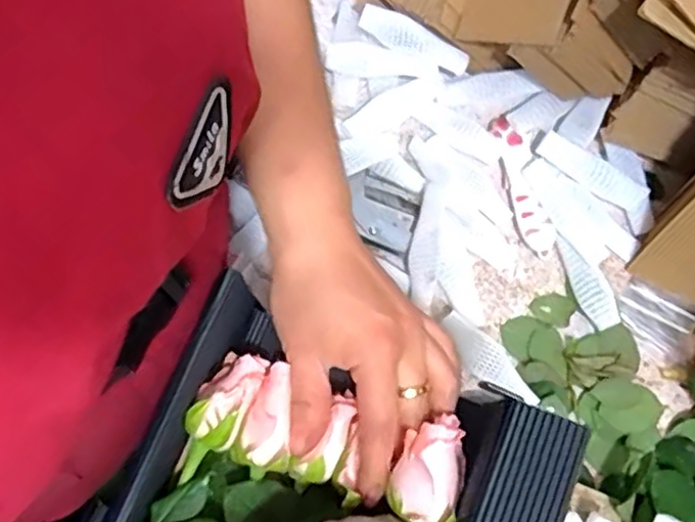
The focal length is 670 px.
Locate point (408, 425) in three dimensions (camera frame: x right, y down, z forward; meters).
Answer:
(0.031, 0.083, 0.339)

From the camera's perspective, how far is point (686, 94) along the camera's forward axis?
0.483 meters

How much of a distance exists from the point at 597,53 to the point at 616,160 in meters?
0.092

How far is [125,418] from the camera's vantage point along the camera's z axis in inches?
13.82

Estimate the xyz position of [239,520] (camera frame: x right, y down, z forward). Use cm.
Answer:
(-5.4, 12.9, 33.3)

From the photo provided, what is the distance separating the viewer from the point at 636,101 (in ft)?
1.650

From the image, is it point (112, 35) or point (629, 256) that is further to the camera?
point (629, 256)

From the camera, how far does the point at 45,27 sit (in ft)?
0.539

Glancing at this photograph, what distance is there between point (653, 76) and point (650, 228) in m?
0.121

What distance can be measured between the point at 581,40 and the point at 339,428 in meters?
0.318

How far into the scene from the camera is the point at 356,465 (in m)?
0.335

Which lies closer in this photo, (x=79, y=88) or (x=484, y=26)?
(x=79, y=88)

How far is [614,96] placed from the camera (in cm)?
52.4

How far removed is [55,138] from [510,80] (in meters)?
0.445

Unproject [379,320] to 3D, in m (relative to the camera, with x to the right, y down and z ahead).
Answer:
(0.016, 0.029, 0.323)

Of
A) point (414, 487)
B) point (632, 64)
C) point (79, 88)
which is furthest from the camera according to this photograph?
point (632, 64)

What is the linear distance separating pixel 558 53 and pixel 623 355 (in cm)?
23.0

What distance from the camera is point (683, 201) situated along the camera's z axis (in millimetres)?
495

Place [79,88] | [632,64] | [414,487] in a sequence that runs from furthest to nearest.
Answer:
[632,64] > [414,487] > [79,88]

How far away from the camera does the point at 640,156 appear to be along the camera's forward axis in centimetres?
53.8

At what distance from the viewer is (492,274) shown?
522 millimetres

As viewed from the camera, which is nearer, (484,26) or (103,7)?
(103,7)

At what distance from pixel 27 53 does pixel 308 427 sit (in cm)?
22.4
